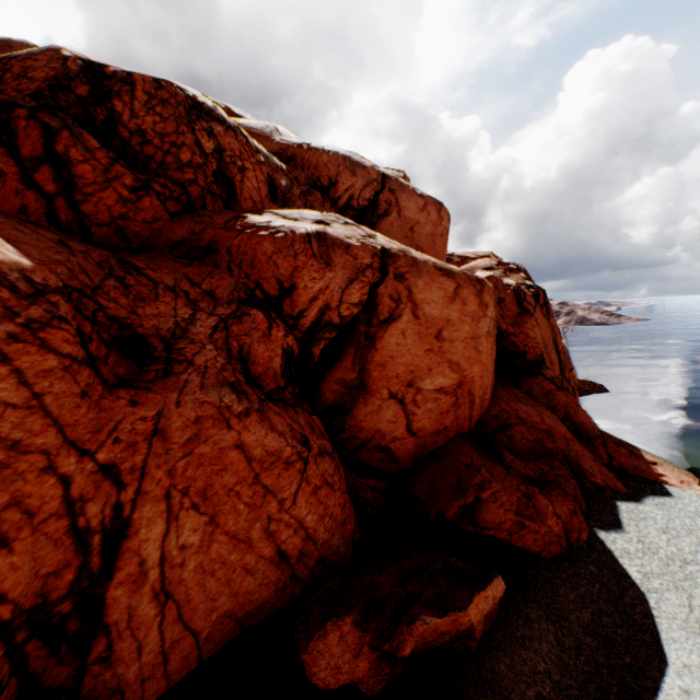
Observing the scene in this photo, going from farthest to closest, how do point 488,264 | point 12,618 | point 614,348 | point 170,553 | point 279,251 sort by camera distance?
1. point 614,348
2. point 488,264
3. point 279,251
4. point 170,553
5. point 12,618

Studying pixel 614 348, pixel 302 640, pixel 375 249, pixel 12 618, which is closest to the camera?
pixel 12 618

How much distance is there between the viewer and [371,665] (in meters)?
8.35

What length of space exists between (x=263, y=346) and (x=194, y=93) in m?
13.7

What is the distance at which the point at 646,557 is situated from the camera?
45.5 ft

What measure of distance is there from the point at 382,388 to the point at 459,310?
624cm

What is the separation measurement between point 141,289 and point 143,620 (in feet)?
28.8

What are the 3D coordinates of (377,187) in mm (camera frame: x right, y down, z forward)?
(2287, -13320, 28703)

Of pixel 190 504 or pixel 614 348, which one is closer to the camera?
pixel 190 504

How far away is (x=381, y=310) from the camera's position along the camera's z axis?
1700cm

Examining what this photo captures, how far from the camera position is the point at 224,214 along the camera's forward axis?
15406mm

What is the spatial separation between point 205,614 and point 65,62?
65.4 ft

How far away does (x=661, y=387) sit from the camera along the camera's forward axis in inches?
1687

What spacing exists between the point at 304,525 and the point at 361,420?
20.0ft

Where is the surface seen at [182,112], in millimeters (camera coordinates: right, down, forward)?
(-7428, -10525, 15484)

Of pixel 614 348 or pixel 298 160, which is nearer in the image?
pixel 298 160

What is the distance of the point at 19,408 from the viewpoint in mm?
6852

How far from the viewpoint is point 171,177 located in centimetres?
1509

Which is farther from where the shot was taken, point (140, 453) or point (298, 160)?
point (298, 160)

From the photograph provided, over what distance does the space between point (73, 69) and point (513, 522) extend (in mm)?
24658

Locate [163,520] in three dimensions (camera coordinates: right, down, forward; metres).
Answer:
(-4.79, 4.37, 8.98)

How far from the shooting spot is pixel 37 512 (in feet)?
23.4

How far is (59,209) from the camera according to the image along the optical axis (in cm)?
1288
